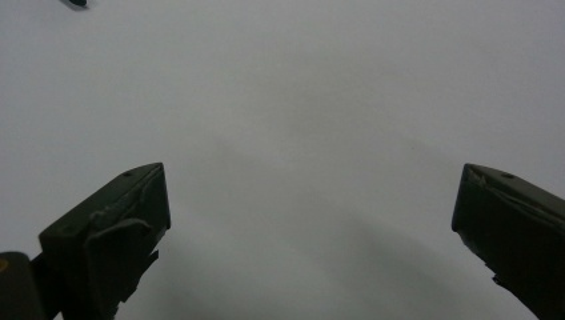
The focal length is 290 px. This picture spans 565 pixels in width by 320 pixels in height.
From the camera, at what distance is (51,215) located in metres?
0.156

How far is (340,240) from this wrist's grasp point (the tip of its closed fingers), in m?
0.044

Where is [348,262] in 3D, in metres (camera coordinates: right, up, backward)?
(0.031, -0.047, -0.133)

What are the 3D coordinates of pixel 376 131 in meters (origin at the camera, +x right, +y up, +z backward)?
(0.050, 0.015, -0.155)

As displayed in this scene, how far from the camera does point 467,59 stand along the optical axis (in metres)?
0.166

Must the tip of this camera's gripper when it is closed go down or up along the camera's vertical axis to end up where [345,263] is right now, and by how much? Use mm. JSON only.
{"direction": "down", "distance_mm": 41}

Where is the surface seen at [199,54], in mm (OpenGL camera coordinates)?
(-54, 69, -187)

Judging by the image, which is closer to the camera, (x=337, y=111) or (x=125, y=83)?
(x=337, y=111)

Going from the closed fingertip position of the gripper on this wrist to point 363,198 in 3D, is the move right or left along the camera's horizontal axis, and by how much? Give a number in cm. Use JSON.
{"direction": "right", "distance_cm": 3.1}

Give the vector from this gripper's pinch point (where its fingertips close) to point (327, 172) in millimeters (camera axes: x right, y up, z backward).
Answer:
(14, 0, -37)

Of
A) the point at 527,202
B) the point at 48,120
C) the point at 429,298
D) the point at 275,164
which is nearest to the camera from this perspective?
the point at 527,202

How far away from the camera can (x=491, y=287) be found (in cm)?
12.3

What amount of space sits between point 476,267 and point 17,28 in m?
0.328

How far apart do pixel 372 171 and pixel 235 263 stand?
0.081 metres

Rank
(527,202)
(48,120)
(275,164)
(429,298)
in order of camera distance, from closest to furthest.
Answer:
(527,202)
(429,298)
(275,164)
(48,120)

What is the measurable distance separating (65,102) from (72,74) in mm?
22

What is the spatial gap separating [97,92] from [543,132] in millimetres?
253

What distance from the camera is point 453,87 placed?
16.0 cm

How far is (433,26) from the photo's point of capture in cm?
17.7

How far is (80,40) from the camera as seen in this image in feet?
0.667

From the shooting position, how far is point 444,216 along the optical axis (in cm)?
13.5

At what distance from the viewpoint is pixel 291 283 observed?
13.2cm

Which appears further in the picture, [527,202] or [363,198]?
[363,198]

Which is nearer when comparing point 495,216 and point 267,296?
point 495,216

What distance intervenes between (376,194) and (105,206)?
117 mm

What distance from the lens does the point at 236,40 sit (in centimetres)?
18.8

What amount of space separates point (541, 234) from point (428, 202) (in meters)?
0.078
